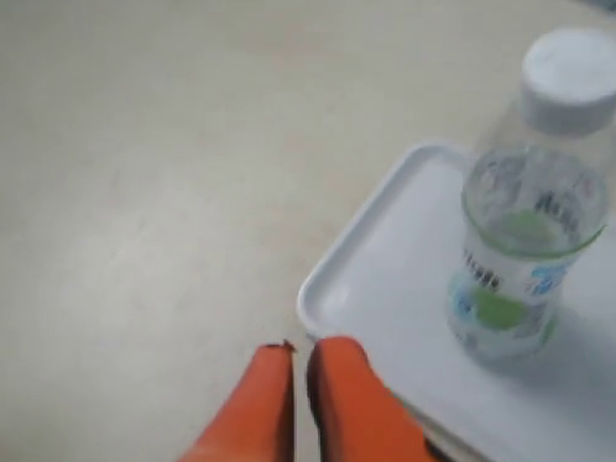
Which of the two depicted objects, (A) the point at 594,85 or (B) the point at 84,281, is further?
(B) the point at 84,281

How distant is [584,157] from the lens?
0.255 m

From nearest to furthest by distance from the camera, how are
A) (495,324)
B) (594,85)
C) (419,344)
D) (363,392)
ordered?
(363,392) → (594,85) → (495,324) → (419,344)

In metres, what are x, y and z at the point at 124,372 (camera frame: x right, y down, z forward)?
(-0.135, 0.104, 0.451)

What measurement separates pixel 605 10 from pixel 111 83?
1.696 feet

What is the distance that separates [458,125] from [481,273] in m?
0.235

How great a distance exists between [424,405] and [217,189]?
253 mm

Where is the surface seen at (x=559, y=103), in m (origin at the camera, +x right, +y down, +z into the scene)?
(0.095, -0.048, 0.232)

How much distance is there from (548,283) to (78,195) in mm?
410

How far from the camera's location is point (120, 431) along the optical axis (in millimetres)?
427

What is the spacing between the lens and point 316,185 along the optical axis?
52.2 centimetres

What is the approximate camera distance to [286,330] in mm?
451

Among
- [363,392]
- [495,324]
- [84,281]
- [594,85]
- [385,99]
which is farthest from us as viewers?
[385,99]

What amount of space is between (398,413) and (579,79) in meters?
0.191

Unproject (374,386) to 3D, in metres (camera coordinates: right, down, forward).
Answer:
(0.010, 0.024, 0.096)

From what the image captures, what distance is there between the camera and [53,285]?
0.502 metres

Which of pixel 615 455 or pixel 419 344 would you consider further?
pixel 419 344

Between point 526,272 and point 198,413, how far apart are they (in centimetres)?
24.4

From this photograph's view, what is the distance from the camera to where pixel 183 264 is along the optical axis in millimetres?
495

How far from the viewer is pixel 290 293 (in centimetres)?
46.8

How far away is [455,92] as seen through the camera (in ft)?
1.824

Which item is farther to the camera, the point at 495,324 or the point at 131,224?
the point at 131,224

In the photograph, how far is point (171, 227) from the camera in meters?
0.518
